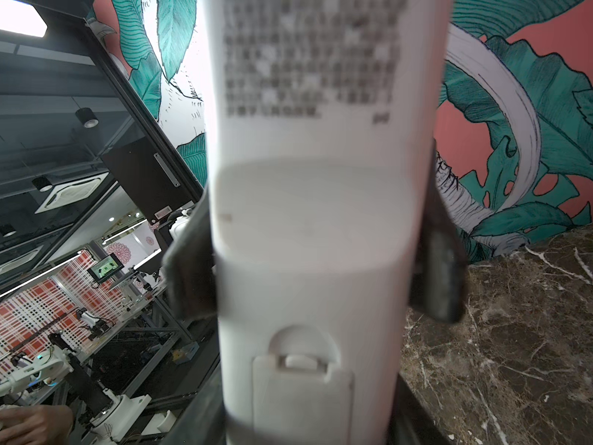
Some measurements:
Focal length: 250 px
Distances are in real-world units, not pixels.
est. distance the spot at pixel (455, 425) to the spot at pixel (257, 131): 10 cm.
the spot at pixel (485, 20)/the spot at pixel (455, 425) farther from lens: The spot at pixel (485, 20).
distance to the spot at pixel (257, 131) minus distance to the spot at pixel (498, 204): -49 cm.
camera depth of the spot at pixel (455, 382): 37 cm.
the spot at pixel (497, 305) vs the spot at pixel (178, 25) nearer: The spot at pixel (497, 305).
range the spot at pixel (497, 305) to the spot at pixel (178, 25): 85 cm.
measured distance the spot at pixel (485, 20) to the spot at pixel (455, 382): 57 cm.
